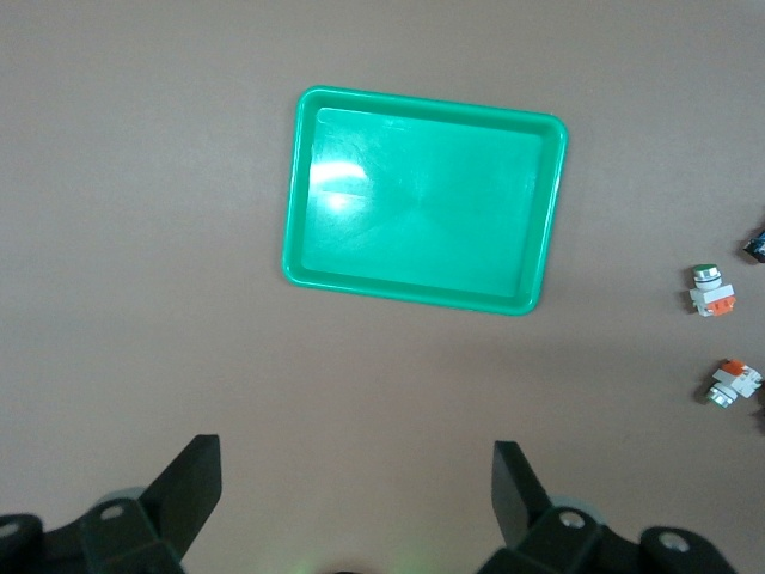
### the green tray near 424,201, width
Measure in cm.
About 34 cm.

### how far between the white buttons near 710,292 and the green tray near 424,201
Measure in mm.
About 382 mm.

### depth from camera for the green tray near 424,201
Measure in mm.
About 607 mm.

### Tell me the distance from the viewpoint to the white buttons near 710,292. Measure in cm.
About 59 cm.

